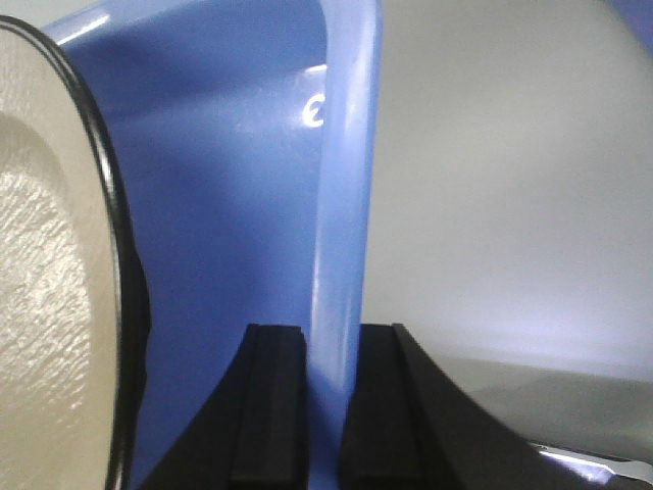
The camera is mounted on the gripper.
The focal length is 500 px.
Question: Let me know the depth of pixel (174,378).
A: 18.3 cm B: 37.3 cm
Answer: A

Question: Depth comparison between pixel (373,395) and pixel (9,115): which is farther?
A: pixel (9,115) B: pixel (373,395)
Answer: A

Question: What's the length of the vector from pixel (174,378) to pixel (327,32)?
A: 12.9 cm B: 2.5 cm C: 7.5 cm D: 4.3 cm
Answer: A

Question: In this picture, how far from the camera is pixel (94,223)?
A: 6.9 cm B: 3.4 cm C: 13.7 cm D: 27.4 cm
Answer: C

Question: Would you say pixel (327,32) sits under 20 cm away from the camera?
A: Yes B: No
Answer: A

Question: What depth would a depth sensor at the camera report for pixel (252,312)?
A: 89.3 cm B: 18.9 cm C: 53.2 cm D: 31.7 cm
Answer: B

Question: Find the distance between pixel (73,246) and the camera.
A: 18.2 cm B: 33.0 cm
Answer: A

